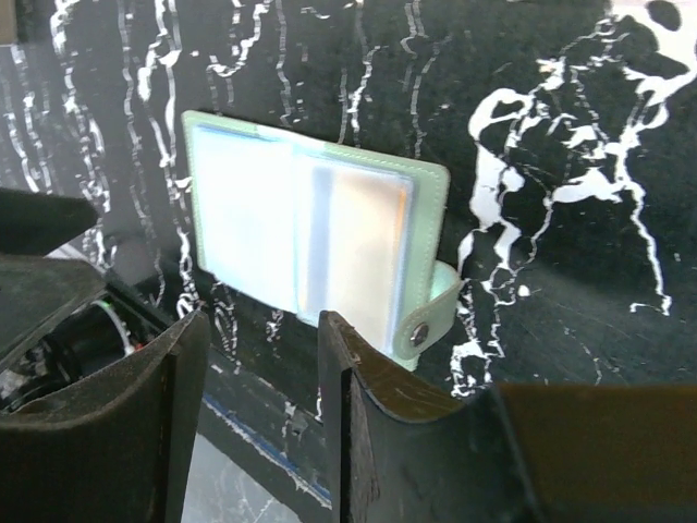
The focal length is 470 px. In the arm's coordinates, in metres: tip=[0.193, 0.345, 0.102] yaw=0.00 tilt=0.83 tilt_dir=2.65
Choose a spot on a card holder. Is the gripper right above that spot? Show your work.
Card holder: at (317, 211)
Going straight down, the gripper lands at: (397, 239)
Offset right in the picture: about -0.042 m
Offset up in the picture: about 0.000 m
Picture right, in the arm's axes = (cos(yaw), sin(yaw)) = (cos(0.00), sin(0.00)) = (1.000, 0.000)
Picture up, in the arm's axes = (-sin(yaw), cos(yaw)) = (0.000, 1.000)
Move = offset right * picture right + offset up * picture up = -0.042 * (1.000, 0.000) + 0.000 * (0.000, 1.000) = (-0.042, 0.000) m
Goal = tip + move = (0.193, 0.345) + (-0.042, 0.000) = (0.151, 0.345) m
Length of the move = sqrt((-0.042)^2 + 0.000^2) = 0.042 m
Lined up (within 0.02 m)? 0.042 >= 0.02, so no
